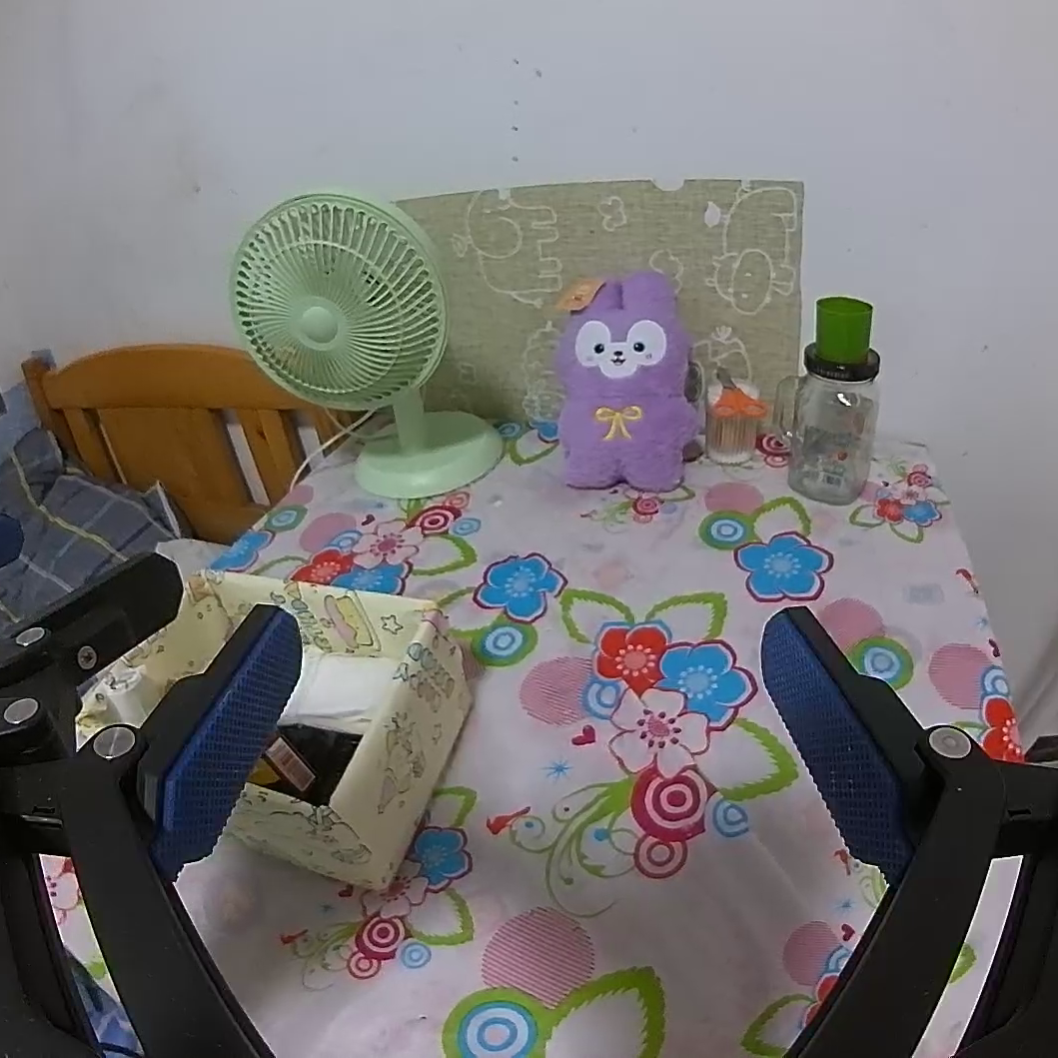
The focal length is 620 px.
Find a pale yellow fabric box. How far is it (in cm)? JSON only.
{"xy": [354, 839], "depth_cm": 23.9}
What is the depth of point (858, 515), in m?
0.515
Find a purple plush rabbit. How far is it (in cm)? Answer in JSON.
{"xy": [625, 424], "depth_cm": 58.1}
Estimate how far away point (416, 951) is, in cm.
23.7
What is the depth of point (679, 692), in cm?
38.2
